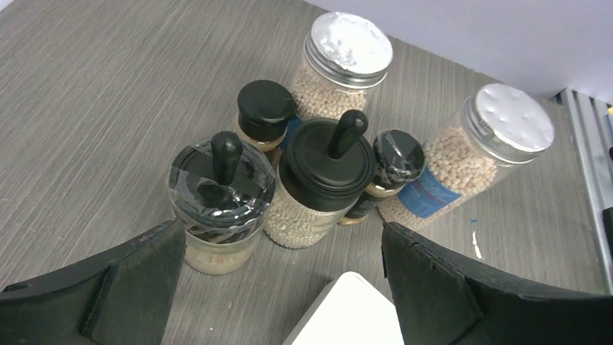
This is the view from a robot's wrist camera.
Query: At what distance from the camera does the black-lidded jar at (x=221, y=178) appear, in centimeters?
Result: about 17.9 centimeters
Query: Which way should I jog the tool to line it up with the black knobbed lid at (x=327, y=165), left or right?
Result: right
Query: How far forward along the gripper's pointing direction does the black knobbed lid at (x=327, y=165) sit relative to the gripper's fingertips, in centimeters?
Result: about 6.3 centimeters
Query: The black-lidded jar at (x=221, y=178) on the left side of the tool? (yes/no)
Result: yes
